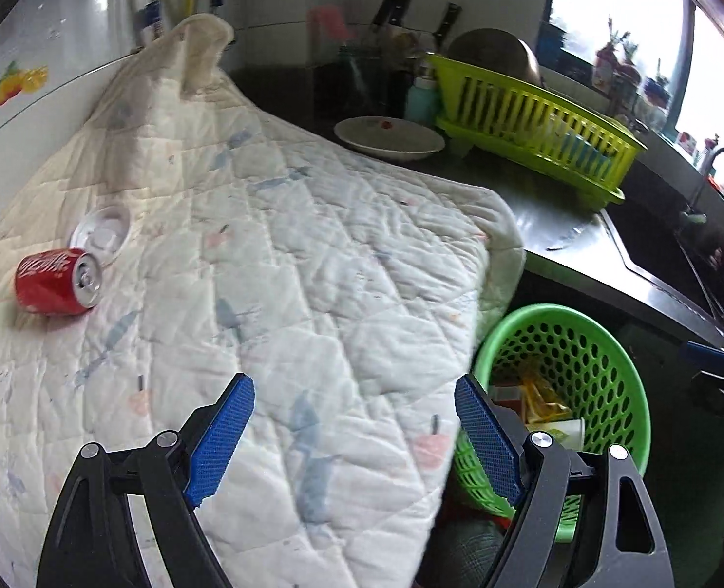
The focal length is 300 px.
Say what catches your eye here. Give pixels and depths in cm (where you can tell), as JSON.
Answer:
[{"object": "white quilt", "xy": [275, 256], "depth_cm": 27.3}, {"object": "white plastic lid", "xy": [102, 233], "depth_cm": 25.9}, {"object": "red soda can", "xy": [55, 289]}, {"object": "yellow-green dish rack", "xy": [533, 115], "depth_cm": 37.0}, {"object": "white bowl", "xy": [389, 138], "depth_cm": 49.5}]

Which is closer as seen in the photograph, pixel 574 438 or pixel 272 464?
pixel 272 464

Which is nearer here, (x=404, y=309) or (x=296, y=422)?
(x=296, y=422)

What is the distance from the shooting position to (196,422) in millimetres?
77

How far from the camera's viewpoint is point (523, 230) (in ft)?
1.177

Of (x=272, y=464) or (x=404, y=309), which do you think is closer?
(x=272, y=464)

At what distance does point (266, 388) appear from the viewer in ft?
0.630

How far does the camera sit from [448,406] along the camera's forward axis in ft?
0.646

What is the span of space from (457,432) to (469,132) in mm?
455

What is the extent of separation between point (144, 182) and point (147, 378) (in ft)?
0.835

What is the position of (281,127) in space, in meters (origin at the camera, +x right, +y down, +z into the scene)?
(-0.120, -0.253, 0.396)

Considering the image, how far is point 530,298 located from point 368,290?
0.859ft

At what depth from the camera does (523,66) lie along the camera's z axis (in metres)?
0.326

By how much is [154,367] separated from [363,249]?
214 mm

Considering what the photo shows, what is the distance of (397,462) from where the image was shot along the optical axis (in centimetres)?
16.8

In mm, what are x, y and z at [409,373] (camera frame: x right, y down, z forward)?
(34, 57, 209)

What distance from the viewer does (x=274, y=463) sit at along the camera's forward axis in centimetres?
16.0

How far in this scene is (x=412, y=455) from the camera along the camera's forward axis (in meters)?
0.172
